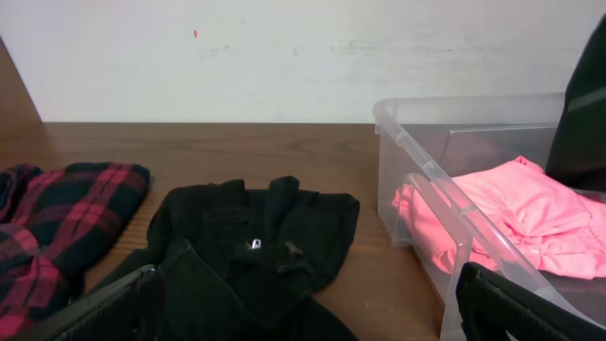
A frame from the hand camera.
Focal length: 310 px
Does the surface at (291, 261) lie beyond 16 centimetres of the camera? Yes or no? Yes
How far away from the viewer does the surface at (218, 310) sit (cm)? 18.4
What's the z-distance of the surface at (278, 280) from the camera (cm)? 21.6
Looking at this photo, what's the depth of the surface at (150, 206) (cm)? 38.3
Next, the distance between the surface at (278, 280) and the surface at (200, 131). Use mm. 426
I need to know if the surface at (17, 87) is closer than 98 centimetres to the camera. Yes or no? Yes
